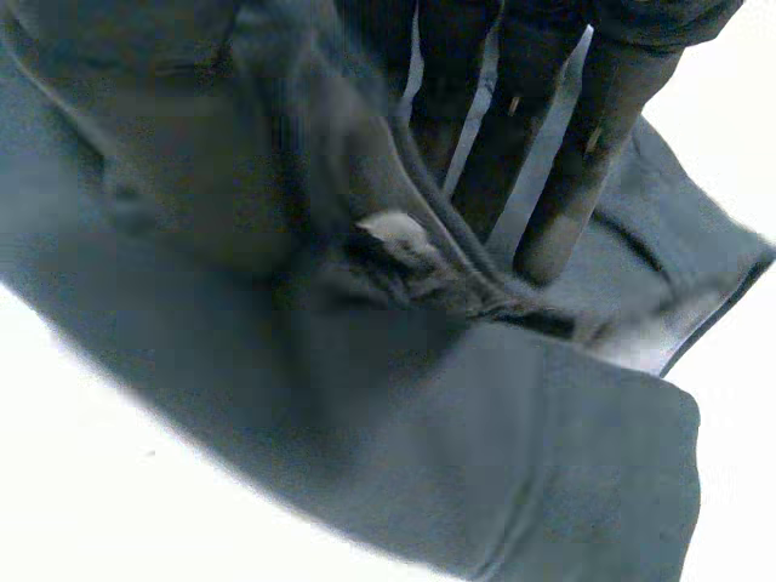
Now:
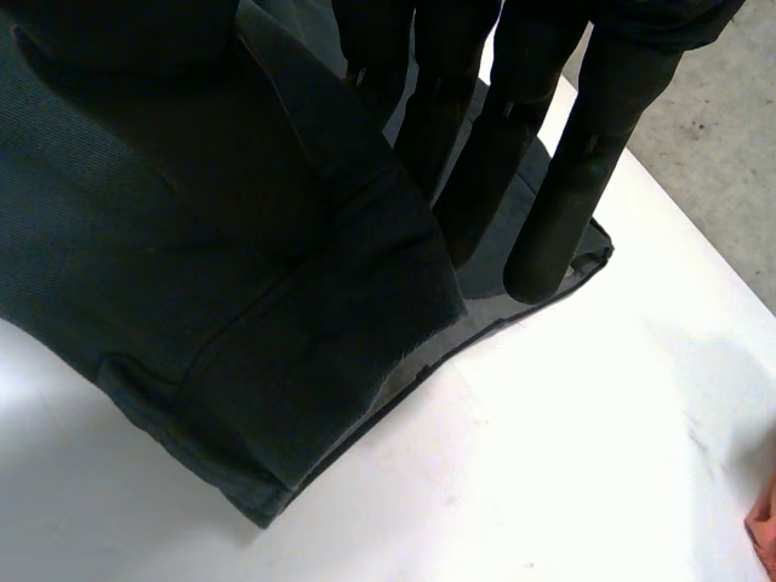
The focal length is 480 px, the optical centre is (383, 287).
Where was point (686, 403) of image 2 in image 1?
out of view
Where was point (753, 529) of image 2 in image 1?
out of view
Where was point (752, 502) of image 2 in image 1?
out of view
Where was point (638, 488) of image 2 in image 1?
out of view
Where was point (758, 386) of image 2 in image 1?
out of view
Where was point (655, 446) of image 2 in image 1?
out of view
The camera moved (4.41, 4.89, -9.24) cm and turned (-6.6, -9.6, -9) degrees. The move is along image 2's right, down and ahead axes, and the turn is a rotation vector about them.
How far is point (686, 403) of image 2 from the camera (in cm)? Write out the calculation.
In image 1: out of view, so can't triangulate
Depth by eye ≈ 34.5 cm
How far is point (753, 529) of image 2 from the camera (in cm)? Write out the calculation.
In image 1: out of view, so can't triangulate
Depth by eye ≈ 29.7 cm
